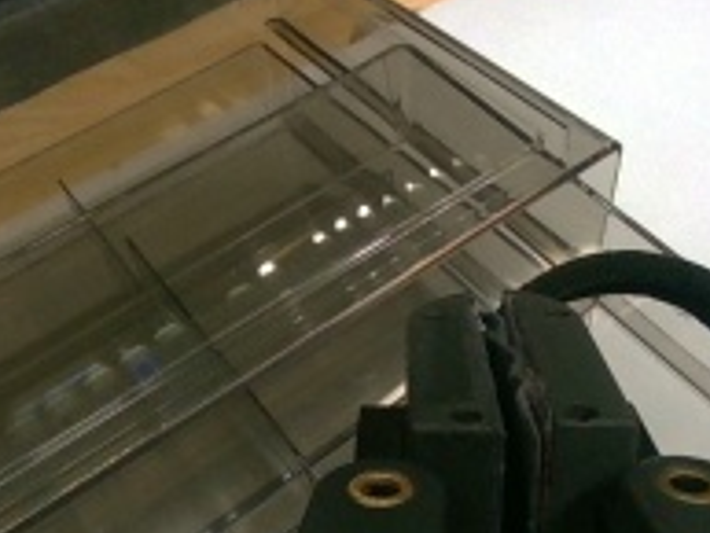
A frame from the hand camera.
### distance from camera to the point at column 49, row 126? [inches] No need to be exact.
9

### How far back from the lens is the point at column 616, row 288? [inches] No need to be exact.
4

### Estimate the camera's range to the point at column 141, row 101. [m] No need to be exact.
0.23

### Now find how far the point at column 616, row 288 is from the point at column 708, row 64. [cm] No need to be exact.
27

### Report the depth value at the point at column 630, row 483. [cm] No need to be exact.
7

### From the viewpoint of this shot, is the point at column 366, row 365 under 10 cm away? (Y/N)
N.

